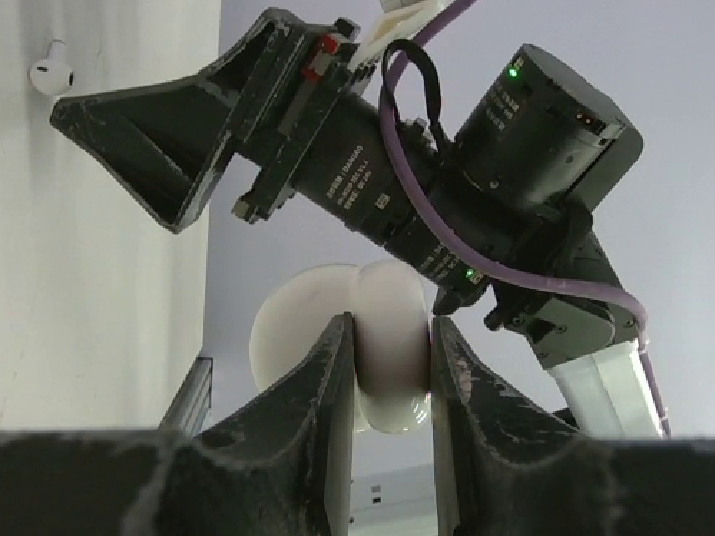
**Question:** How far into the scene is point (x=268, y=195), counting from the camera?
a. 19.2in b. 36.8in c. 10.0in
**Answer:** c

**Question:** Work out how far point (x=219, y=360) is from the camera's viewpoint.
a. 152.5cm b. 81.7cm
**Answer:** b

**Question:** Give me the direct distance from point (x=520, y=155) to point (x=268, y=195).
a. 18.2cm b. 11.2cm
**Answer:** b

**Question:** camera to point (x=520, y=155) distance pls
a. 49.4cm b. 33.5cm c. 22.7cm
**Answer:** c

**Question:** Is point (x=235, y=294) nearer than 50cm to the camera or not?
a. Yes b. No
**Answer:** b

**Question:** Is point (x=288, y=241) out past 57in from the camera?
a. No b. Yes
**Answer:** a

